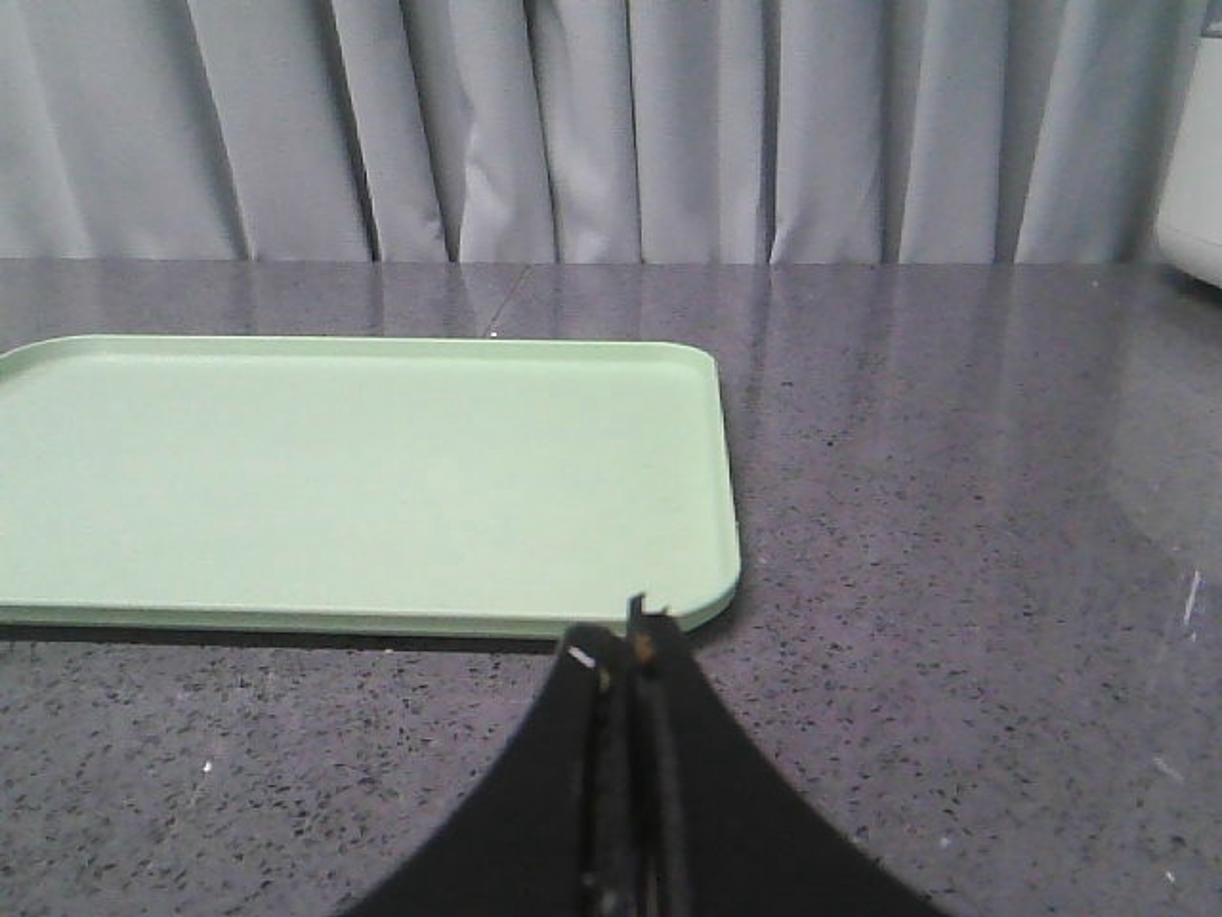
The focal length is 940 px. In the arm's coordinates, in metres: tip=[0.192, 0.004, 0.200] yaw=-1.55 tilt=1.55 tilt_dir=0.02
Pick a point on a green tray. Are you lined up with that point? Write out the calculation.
Green tray: at (365, 480)
Going straight down, the gripper lands: below the image
Offset right in the image ≈ -0.108 m
Offset up in the image ≈ 0.253 m
Image right, in the arm's axes = (cos(yaw), sin(yaw)) = (cos(-1.55), sin(-1.55)) = (0.021, -1.000)
Image up, in the arm's axes = (-sin(yaw), cos(yaw)) = (1.000, 0.021)
Move = offset right × image right + offset up × image up = -0.108 × (0.021, -1.000) + 0.253 × (1.000, 0.021) = (0.251, 0.113) m
Target = tip + move = (0.192, 0.004) + (0.251, 0.113) = (0.443, 0.117) m
Length of the move = √(0.251² + 0.113²) = 0.275 m
Lined up (within 0.02 m)? 0.275 ≥ 0.02, so no
